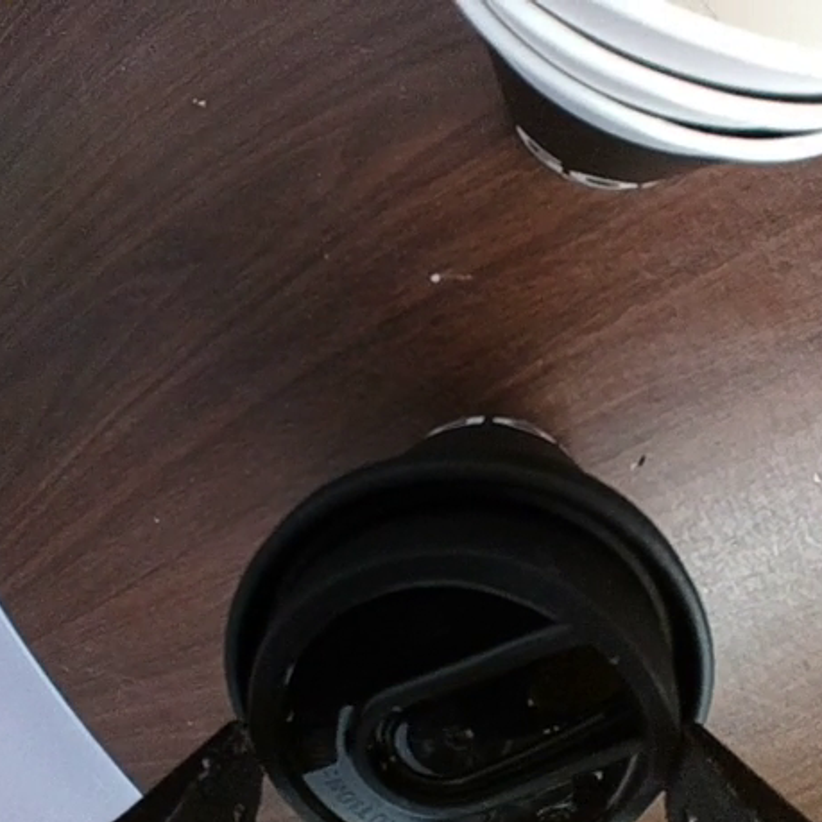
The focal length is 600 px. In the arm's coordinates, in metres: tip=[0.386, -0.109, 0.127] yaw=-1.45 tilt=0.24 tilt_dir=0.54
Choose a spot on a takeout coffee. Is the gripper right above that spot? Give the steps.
Takeout coffee: at (470, 627)
Where the gripper would land: (464, 759)
Gap right in the picture ≈ 0.000 m
Gap up in the picture ≈ 0.026 m
Picture right, in the arm's axes = (cos(yaw), sin(yaw)) = (cos(-1.45), sin(-1.45)) = (0.121, -0.993)
Picture up, in the arm's axes = (-sin(yaw), cos(yaw)) = (0.993, 0.121)
Move = gap right × picture right + gap up × picture up = 0.000 × (0.121, -0.993) + 0.026 × (0.993, 0.121) = (0.026, 0.003) m
Target = tip + move = (0.386, -0.109) + (0.026, 0.003) = (0.412, -0.106) m
Distance to move = √(0.026² + 0.003²) = 0.026 m
Lined up (within 0.02 m)? 0.026 ≥ 0.02, so no
